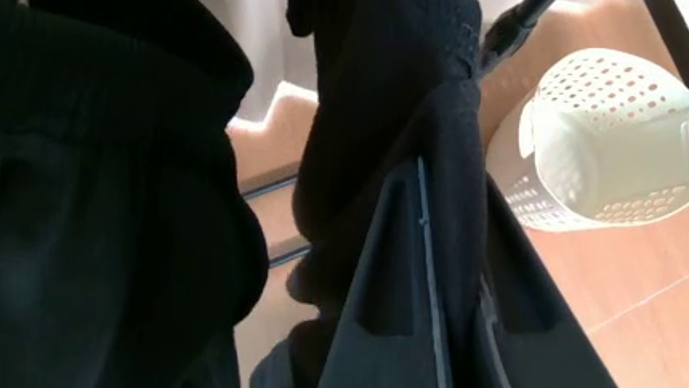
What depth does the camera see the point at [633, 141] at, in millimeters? Roughly 1197 millimeters.
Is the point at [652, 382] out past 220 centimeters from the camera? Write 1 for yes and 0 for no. 0
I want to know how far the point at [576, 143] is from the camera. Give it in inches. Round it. 51 inches.
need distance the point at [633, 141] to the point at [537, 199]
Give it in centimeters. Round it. It's about 37 centimeters.
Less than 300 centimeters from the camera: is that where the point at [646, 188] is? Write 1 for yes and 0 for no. 1
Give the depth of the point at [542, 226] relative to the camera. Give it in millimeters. Roughly 1229 millimeters.
